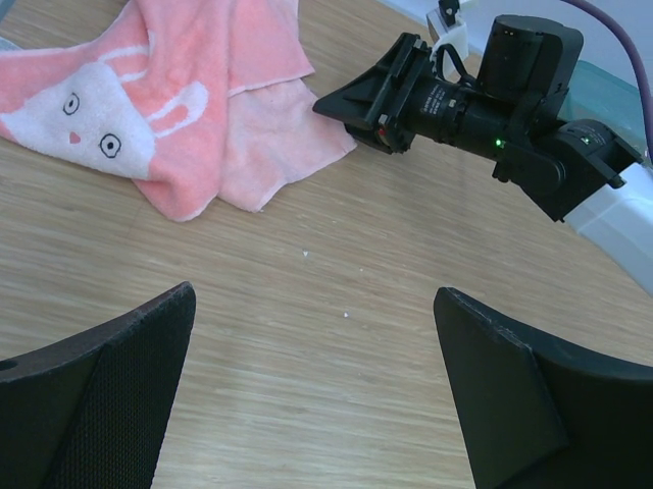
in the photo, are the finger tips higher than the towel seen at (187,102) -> No.
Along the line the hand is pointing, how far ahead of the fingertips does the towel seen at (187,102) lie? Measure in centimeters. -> 26.9 centimetres along the approach axis.
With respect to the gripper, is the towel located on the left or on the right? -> From what I can see, left.
